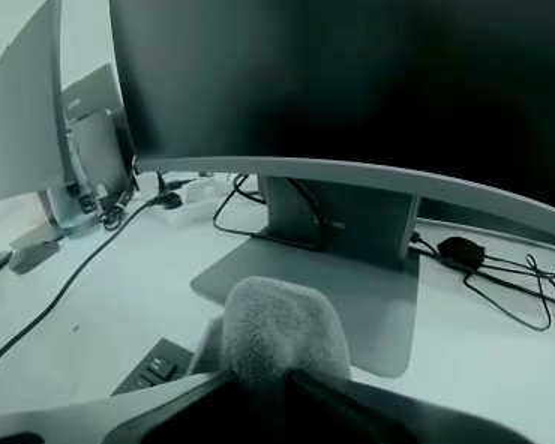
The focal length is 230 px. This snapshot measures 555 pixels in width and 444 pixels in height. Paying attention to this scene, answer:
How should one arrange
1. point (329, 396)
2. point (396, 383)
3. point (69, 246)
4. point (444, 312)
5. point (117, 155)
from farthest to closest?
point (117, 155) → point (69, 246) → point (444, 312) → point (396, 383) → point (329, 396)

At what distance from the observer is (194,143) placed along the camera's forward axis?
0.761 ft

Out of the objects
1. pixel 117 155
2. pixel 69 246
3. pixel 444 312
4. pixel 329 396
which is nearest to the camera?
pixel 329 396

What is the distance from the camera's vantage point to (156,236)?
0.347m

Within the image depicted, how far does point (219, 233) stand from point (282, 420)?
0.937 ft

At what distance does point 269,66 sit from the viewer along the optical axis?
16.3 cm

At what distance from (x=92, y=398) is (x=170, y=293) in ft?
0.416

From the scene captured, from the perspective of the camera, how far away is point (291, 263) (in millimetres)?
249

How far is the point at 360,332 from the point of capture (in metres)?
0.160

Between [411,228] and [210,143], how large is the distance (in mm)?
216

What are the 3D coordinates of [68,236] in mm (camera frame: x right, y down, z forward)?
(-437, 13, 370)

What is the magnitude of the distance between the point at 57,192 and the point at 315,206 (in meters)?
0.462

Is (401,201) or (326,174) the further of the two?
(401,201)

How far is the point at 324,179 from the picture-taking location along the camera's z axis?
17.5 centimetres

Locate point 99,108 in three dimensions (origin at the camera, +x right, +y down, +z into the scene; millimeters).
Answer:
(-602, -421, 640)

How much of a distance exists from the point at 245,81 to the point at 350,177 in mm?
116

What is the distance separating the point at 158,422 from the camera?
4.3cm

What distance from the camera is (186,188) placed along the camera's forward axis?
41.8 cm

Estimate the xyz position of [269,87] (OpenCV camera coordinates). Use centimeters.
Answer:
(-0.5, -10.6, 17.1)

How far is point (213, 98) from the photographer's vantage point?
7.82 inches

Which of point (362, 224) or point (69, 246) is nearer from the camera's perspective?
point (362, 224)

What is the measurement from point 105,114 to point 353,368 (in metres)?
0.692

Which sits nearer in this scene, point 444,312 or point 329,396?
point 329,396
